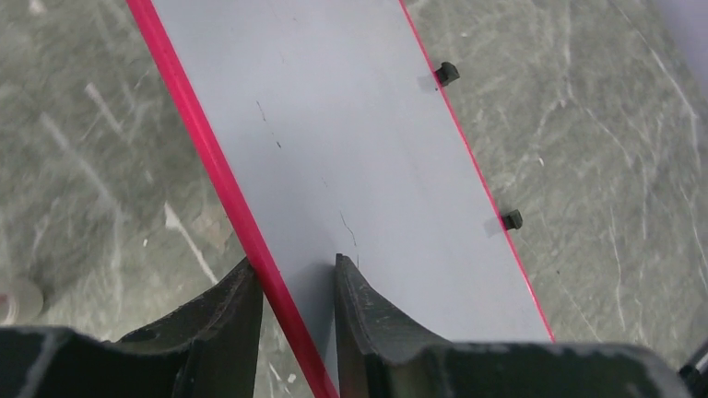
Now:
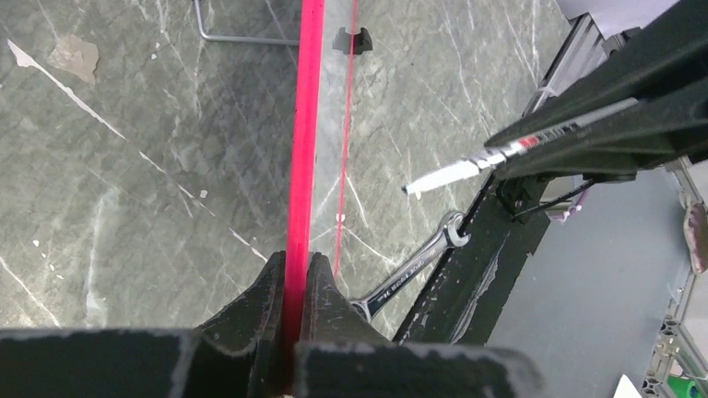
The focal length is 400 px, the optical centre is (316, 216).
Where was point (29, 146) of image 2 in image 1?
[149, 300]
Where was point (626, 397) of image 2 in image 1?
out of view
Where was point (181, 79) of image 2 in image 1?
hidden
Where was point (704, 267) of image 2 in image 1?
out of view
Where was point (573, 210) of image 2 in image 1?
out of view
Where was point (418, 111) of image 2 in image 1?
[554, 327]
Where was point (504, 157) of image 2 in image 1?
moved
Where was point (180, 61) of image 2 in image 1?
hidden
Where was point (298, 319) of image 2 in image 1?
on the gripper
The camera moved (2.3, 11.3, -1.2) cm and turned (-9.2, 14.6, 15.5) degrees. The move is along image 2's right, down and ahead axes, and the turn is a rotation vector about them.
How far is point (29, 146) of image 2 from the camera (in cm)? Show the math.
Same point in image 1: (149, 300)
Lens distortion: small
Corrected for the turn = (149, 300) rotated by (9.2, -14.6, -15.5) degrees = (46, 303)
Shift in y = 303 − 146 = 157 px
Pixels from centre = 303 − 216 = 87 px
Depth = (focal length × move down − pixels from centre × move ahead) ÷ shift = (400 × 11.3 − 87 × (-1.2)) ÷ 157 = (4520 − (-104.4)) ÷ 157 = 4624.4 ÷ 157 = 29.5 cm
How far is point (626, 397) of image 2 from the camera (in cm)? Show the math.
Same point in image 1: out of view, so can't triangulate
Depth ≈ 65.2 cm
